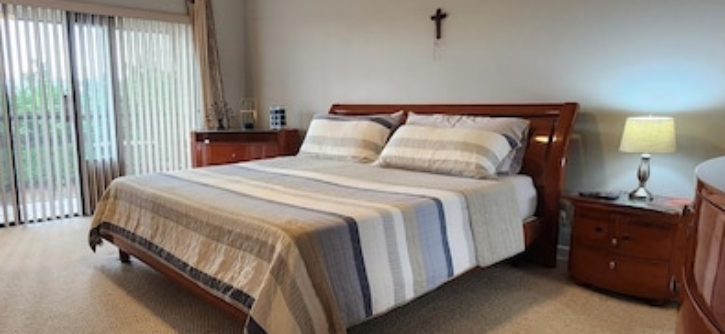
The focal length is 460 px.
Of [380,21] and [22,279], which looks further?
[380,21]

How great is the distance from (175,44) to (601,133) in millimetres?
3937

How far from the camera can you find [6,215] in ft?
12.0

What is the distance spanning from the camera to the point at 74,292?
2.42 m

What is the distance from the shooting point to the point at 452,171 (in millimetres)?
2847

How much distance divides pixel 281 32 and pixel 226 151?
144 cm

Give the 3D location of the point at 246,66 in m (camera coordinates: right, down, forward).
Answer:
(-1.39, -1.18, 5.35)

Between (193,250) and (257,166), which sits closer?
(193,250)

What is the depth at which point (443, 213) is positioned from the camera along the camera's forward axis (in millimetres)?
2196

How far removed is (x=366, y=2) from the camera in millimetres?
4052

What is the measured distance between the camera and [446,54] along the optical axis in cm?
359

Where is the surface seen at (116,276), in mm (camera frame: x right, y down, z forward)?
(-1540, 682, 2691)

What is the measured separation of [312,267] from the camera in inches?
65.0

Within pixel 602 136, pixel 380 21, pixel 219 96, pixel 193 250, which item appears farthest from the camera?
pixel 219 96

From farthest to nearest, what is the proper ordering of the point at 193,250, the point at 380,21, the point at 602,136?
the point at 380,21, the point at 602,136, the point at 193,250

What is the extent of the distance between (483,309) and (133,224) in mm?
1929

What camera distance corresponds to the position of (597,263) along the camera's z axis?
8.79 feet

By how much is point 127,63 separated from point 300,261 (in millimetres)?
3694

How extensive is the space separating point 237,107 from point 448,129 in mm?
3094

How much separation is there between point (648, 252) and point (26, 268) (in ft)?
11.8

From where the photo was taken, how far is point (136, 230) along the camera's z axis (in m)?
2.39

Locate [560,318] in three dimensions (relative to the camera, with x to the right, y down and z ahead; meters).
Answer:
(0.94, 0.74, 2.39)

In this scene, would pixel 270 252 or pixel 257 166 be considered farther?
pixel 257 166
